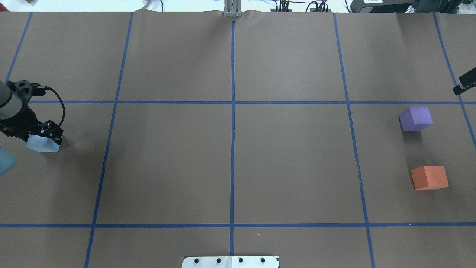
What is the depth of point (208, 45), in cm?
98.5
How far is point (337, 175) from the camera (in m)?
0.82
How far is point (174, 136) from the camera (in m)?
0.86
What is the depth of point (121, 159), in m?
0.82
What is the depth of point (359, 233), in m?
0.76
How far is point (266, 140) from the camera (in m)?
0.85
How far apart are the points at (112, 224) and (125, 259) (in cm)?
10.7
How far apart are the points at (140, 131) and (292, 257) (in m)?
0.61
